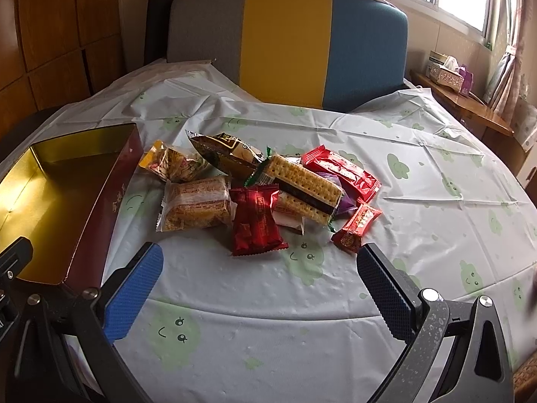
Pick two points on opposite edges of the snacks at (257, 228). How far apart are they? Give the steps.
Actual size: about 6.9 cm
Edge pixels: (253, 186), (260, 253)
Size in the image = sqrt((260 - 253)^2 + (253 - 186)^2) = 67 px
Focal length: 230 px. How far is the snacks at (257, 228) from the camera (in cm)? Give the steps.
Distance = focal length * actual size / size in the image = 230 * 6.9 / 67 = 23.7 cm
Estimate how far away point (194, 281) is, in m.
0.197
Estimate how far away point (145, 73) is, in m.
0.763
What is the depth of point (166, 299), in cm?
17.8
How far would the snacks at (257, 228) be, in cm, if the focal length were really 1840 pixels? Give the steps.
Distance = focal length * actual size / size in the image = 1840 * 6.9 / 67 = 189.5 cm
